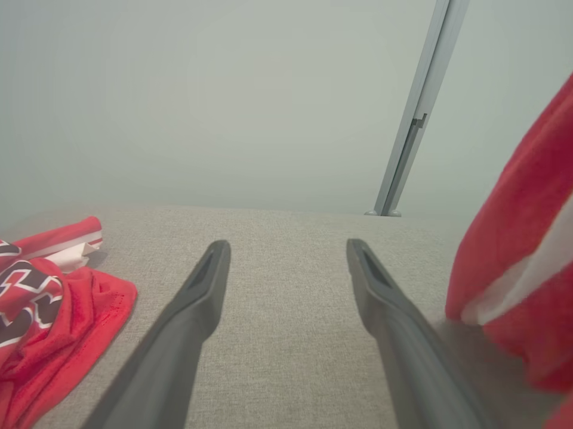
estimated depth of the spot at (14, 411) (meters): 0.16
the spot at (181, 237) z distance from camera (meters): 0.36
the spot at (34, 246) range from camera (meters): 0.24
range to the spot at (301, 77) (meters): 0.62
the spot at (52, 171) depth from viewpoint (meters): 0.64
range to the spot at (361, 183) (meters): 0.76
distance from the spot at (52, 171) to the spot at (13, 120) (meters): 0.12
